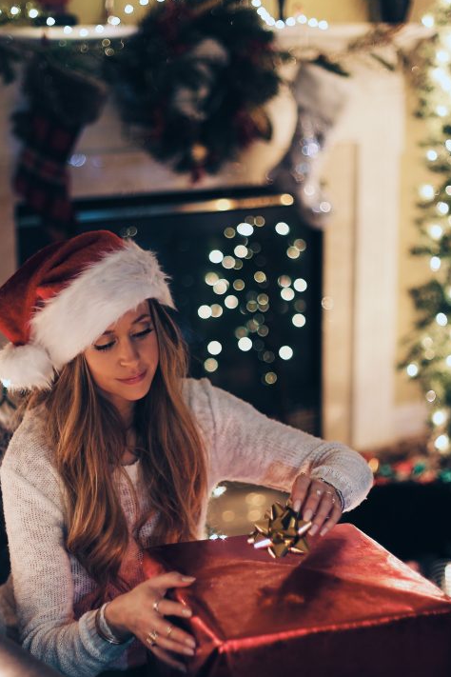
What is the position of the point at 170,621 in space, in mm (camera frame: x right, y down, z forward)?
(-71, 365, 1403)

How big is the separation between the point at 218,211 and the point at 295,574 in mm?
2843

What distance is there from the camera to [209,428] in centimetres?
203

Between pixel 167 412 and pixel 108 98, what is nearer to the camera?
pixel 167 412

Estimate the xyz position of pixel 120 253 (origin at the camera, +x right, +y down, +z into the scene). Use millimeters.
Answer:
(-180, -145, 1865)

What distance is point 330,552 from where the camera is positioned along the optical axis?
1561 mm

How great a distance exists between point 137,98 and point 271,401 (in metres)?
1.43

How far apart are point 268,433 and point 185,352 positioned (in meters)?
0.22

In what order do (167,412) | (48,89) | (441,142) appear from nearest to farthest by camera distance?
1. (167,412)
2. (48,89)
3. (441,142)

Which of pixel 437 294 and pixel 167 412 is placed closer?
pixel 167 412

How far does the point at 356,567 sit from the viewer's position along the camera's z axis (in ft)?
4.91

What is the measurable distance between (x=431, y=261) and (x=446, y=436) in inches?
27.3

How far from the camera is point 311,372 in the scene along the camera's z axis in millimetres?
4626

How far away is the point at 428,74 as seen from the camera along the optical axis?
4.31 meters

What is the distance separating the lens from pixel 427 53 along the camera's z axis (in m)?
4.33

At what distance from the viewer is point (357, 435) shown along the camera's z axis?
15.5 ft

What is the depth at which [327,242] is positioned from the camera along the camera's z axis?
14.9 feet

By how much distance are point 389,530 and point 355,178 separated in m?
1.73

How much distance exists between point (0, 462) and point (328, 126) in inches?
91.1

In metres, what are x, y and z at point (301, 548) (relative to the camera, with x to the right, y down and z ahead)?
(0.10, 0.29, 1.51)

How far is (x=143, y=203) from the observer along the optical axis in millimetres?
4003

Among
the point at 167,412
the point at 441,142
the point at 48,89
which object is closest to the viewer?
the point at 167,412
